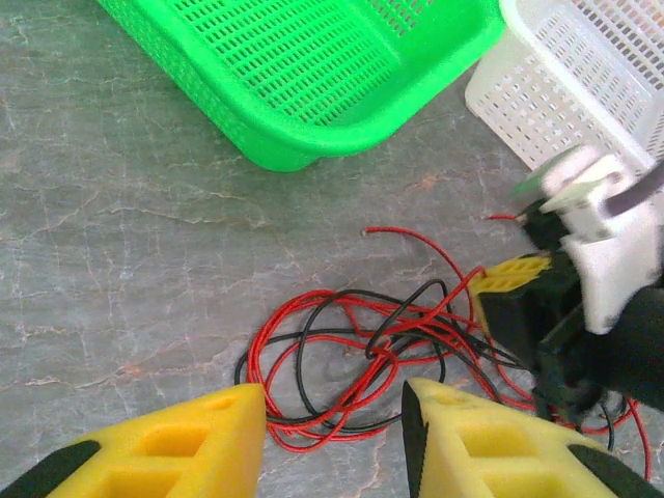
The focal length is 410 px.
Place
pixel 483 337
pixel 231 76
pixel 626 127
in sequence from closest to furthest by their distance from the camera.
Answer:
pixel 231 76, pixel 483 337, pixel 626 127

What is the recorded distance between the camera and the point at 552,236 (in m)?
0.188

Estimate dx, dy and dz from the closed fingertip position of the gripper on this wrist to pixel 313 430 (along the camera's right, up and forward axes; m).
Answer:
(-0.010, -0.079, 0.164)

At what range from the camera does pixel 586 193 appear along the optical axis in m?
0.169

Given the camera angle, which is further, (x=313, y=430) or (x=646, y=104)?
(x=646, y=104)

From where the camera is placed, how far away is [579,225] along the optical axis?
0.570 ft

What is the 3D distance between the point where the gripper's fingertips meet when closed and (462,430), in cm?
3.3

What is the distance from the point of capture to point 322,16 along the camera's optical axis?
0.368 m

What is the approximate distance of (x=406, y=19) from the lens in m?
0.369

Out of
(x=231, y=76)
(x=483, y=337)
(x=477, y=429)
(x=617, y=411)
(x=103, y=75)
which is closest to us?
(x=477, y=429)

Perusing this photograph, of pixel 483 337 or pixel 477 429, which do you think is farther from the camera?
pixel 483 337

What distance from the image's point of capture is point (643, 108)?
517 mm

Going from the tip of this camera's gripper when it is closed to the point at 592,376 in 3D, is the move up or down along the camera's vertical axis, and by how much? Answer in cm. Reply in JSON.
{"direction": "down", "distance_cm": 2.8}

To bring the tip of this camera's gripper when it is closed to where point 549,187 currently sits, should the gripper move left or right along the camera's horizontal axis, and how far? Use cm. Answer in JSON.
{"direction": "right", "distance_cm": 9.5}

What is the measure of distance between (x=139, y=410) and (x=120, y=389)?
0.016 m

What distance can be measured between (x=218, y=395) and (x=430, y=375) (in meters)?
0.245

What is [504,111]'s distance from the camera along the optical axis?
0.374 m

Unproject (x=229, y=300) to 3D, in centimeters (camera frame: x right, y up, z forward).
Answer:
(-6.3, -3.3, 26.5)

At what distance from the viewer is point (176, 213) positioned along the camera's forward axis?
0.271 metres

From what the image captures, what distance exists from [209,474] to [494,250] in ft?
1.128

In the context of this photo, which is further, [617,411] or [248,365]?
[617,411]

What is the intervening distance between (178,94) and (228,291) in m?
0.151

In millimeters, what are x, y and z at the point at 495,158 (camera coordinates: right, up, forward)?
(165, 90, 399)

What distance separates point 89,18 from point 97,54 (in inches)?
1.24

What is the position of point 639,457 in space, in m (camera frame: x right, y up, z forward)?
(0.266, -0.176, 0.345)

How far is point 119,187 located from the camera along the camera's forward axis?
0.861 ft

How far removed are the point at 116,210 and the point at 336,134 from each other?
14.9 cm
